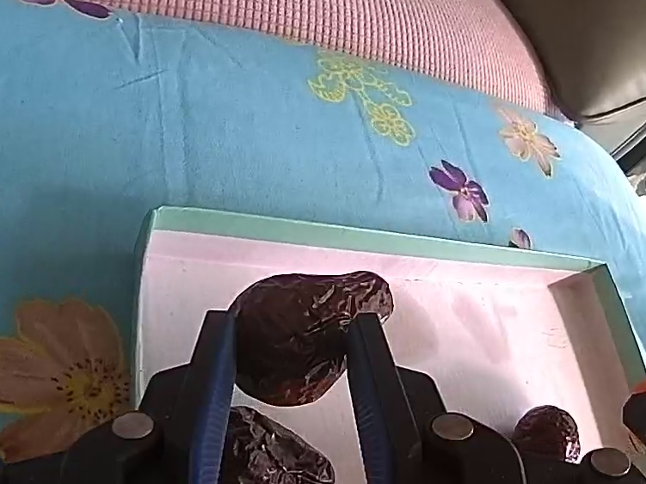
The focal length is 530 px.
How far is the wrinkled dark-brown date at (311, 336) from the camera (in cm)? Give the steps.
Actual size ≈ 3.4 cm
Endpoints: (310, 275), (314, 400)
Apparent size = √((314 - 310)² + (400 - 275)²) = 125 px
Depth = focal length · actual size / apparent size = 530 · 3.4 / 125 = 14.4 cm
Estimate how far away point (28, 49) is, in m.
0.233
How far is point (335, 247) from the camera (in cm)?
22.1
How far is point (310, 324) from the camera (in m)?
0.131
